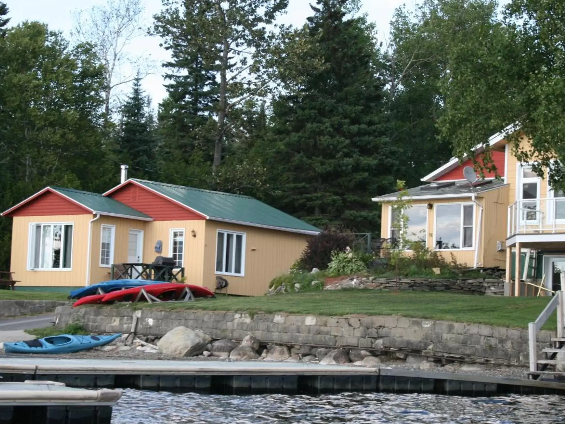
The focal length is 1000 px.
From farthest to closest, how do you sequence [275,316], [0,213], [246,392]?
1. [0,213]
2. [275,316]
3. [246,392]

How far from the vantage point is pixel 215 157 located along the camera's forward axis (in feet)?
175

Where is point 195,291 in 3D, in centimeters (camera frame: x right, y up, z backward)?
(-259, -235, -2974)

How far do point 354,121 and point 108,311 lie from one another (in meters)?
28.0

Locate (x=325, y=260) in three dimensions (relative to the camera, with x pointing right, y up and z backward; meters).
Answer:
(1.52, -1.74, -35.88)

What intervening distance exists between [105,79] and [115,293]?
1306 inches

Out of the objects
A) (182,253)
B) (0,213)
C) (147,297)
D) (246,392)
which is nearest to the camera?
(246,392)

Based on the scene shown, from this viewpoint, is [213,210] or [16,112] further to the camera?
[16,112]

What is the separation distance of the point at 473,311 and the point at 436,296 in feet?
17.3

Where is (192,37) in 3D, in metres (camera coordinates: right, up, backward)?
(-4.66, 9.05, -51.66)

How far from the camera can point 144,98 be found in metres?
68.4

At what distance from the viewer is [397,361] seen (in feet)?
71.1

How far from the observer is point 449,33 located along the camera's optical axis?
59.4 meters

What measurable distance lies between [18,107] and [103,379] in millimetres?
36395

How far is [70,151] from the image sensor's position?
53235 mm

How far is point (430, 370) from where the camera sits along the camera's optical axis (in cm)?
2045

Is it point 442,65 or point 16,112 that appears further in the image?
point 442,65

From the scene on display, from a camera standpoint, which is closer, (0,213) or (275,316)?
(275,316)

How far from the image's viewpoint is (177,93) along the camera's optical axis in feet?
190

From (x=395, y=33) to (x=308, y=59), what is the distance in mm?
14823

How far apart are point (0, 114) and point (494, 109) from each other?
3419 cm

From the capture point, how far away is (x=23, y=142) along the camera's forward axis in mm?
51367

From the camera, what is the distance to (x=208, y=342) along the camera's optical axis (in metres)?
24.2
